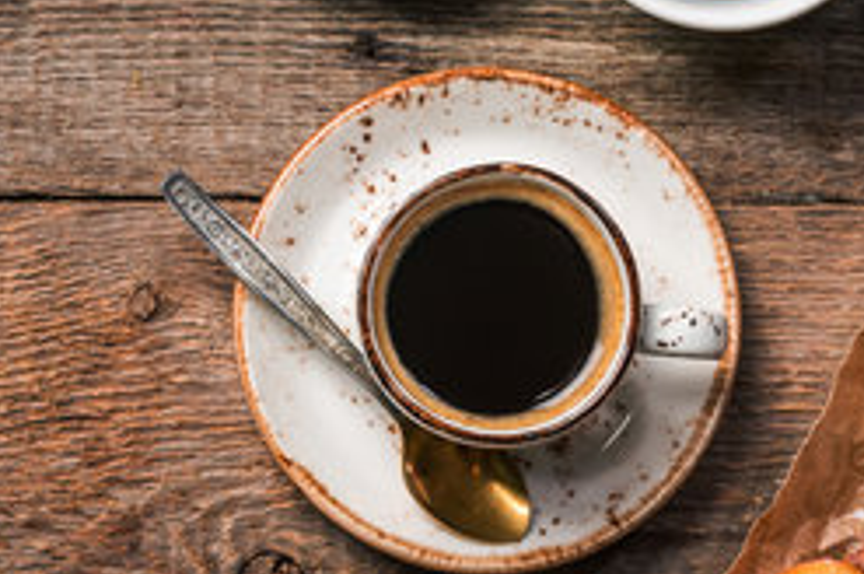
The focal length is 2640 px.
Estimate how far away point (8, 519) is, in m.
0.801
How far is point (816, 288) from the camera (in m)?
0.806
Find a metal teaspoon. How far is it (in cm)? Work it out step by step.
Pixel: (425, 453)
Edge pixels: (169, 176), (519, 540)
Size in pixels = √((519 − 169)² + (540 − 176)²) = 505 px
Actual size ≈ 14.8 cm
Depth = focal length × actual size ÷ size in pixels = 2640 × 14.8 ÷ 505 = 77.4 cm
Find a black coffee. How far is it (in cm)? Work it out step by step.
Pixel: (494, 306)
Edge pixels: (428, 225), (557, 390)
Size in pixels = √((557 − 428)² + (390 − 225)²) = 209 px
Actual size ≈ 6.0 cm
Depth = focal length × actual size ÷ size in pixels = 2640 × 6.0 ÷ 209 = 75.8 cm
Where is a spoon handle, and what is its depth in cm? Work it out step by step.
Pixel: (260, 271)
Edge pixels: (166, 180), (369, 379)
Size in pixels = √((369 − 166)² + (379 − 180)²) = 284 px
Actual size ≈ 8.3 cm
Depth = focal length × actual size ÷ size in pixels = 2640 × 8.3 ÷ 284 = 77.2 cm
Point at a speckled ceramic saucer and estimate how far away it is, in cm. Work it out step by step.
Pixel: (330, 271)
Edge pixels: (414, 78), (561, 561)
Size in pixels = √((561 − 414)² + (561 − 78)²) = 505 px
Actual size ≈ 14.9 cm
Depth = focal length × actual size ÷ size in pixels = 2640 × 14.9 ÷ 505 = 77.9 cm
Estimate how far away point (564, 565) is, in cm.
79.3
